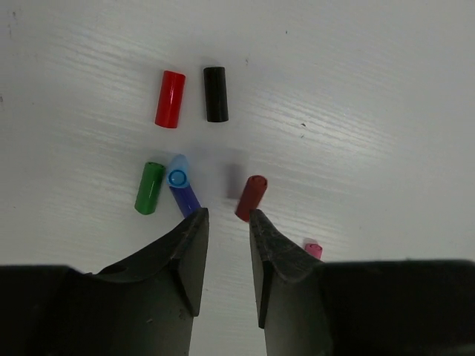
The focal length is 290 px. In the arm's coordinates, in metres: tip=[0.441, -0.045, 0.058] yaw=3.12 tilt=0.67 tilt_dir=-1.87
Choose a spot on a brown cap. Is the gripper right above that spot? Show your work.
Brown cap: at (251, 198)
Where the gripper would land: (217, 192)
Offset right in the image ≈ 0.021 m
Offset up in the image ≈ -0.005 m
Image right, in the arm's axes = (cos(yaw), sin(yaw)) = (cos(3.12), sin(3.12)) = (-1.000, 0.022)
Image up, in the arm's axes = (-sin(yaw), cos(yaw)) = (-0.022, -1.000)
Move = offset right × image right + offset up × image up = 0.021 × (-1.000, 0.022) + (-0.005) × (-0.022, -1.000) = (-0.021, 0.005) m
Target = tip + move = (0.441, -0.045) + (-0.021, 0.005) = (0.420, -0.040) m
Length of the move = √((-0.021)² + 0.005²) = 0.022 m
Lined up (within 0.02 m)? 0.022 ≥ 0.02, so no
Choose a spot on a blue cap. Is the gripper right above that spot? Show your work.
Blue cap: at (182, 190)
Where the gripper would land: (217, 192)
Offset right in the image ≈ -0.022 m
Offset up in the image ≈ 0.004 m
Image right, in the arm's axes = (cos(yaw), sin(yaw)) = (cos(3.12), sin(3.12)) = (-1.000, 0.022)
Image up, in the arm's axes = (-sin(yaw), cos(yaw)) = (-0.022, -1.000)
Move = offset right × image right + offset up × image up = -0.022 × (-1.000, 0.022) + 0.004 × (-0.022, -1.000) = (0.022, -0.004) m
Target = tip + move = (0.441, -0.045) + (0.022, -0.004) = (0.463, -0.049) m
Length of the move = √(0.022² + (-0.004)²) = 0.022 m
Lined up (within 0.02 m)? 0.022 ≥ 0.02, so no
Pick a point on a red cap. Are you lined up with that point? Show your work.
Red cap: at (170, 99)
Where the gripper would land: (217, 192)
Offset right in the image ≈ -0.026 m
Offset up in the image ≈ 0.057 m
Image right, in the arm's axes = (cos(yaw), sin(yaw)) = (cos(3.12), sin(3.12)) = (-1.000, 0.022)
Image up, in the arm's axes = (-sin(yaw), cos(yaw)) = (-0.022, -1.000)
Move = offset right × image right + offset up × image up = -0.026 × (-1.000, 0.022) + 0.057 × (-0.022, -1.000) = (0.025, -0.058) m
Target = tip + move = (0.441, -0.045) + (0.025, -0.058) = (0.466, -0.103) m
Length of the move = √(0.025² + (-0.058)²) = 0.063 m
Lined up (within 0.02 m)? 0.063 ≥ 0.02, so no
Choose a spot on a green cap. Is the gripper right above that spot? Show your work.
Green cap: at (150, 188)
Where the gripper would land: (217, 192)
Offset right in the image ≈ -0.041 m
Offset up in the image ≈ 0.006 m
Image right, in the arm's axes = (cos(yaw), sin(yaw)) = (cos(3.12), sin(3.12)) = (-1.000, 0.022)
Image up, in the arm's axes = (-sin(yaw), cos(yaw)) = (-0.022, -1.000)
Move = offset right × image right + offset up × image up = -0.041 × (-1.000, 0.022) + 0.006 × (-0.022, -1.000) = (0.041, -0.007) m
Target = tip + move = (0.441, -0.045) + (0.041, -0.007) = (0.482, -0.052) m
Length of the move = √(0.041² + (-0.007)²) = 0.042 m
Lined up (within 0.02 m)? 0.042 ≥ 0.02, so no
